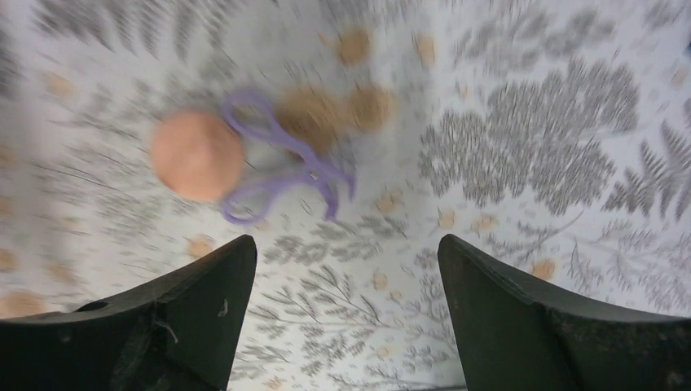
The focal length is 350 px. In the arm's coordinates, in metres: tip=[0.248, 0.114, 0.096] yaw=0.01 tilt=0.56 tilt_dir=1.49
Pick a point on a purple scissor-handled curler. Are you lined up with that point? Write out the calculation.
Purple scissor-handled curler: at (318, 173)
Spot straight below the gripper: (341, 180)
Offset right in the image ≈ -0.015 m
Offset up in the image ≈ 0.005 m
Image right, in the arm's axes = (cos(yaw), sin(yaw)) = (cos(0.01), sin(0.01)) = (1.000, 0.010)
Image up, in the arm's axes = (-sin(yaw), cos(yaw)) = (-0.010, 1.000)
Move = offset right × image right + offset up × image up = -0.015 × (1.000, 0.010) + 0.005 × (-0.010, 1.000) = (-0.015, 0.005) m
Target = tip + move = (0.248, 0.114) + (-0.015, 0.005) = (0.233, 0.119) m
Distance to move = √((-0.015)² + 0.005²) = 0.016 m
Lined up (within 0.02 m)? 0.016 < 0.02, so yes
